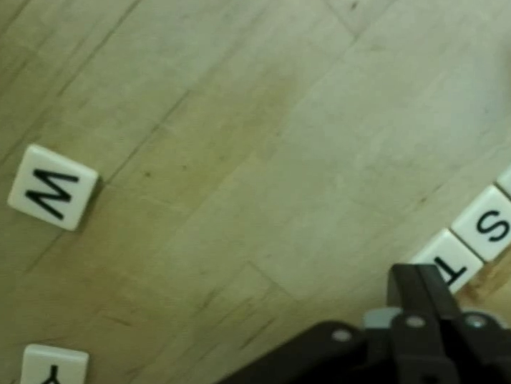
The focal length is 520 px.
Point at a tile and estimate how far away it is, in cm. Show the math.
Position in the image: (54, 181)
Opposite edges: (40, 219), (64, 157)
Span in the image = √((64 − 40)² + (219 − 157)²) = 66 px
Actual span ≈ 1.9 cm
Depth = focal length × actual span ÷ span in the image = 520 × 1.9 ÷ 66 = 15.0 cm
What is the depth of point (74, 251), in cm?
15.6
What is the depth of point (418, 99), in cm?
15.2
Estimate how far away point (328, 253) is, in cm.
16.8
